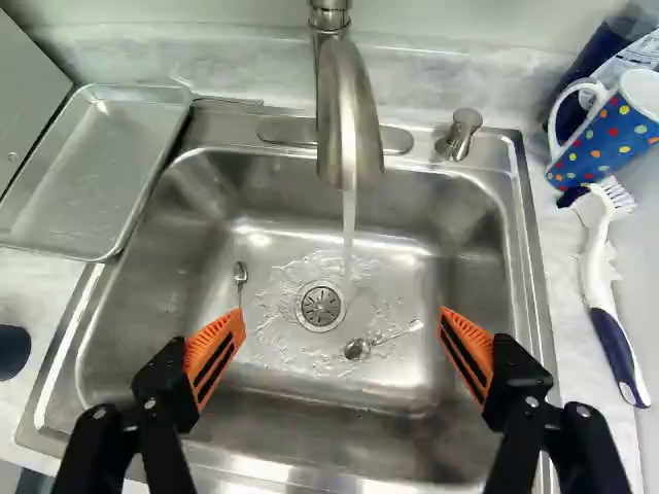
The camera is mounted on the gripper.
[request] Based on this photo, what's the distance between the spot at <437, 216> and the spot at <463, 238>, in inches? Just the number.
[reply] 2.4
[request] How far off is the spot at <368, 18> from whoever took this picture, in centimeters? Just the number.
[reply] 33.9
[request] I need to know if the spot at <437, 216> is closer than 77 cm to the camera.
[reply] yes
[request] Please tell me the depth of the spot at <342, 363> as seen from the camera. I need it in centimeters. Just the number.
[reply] 49.8
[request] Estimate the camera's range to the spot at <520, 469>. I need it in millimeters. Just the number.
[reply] 81
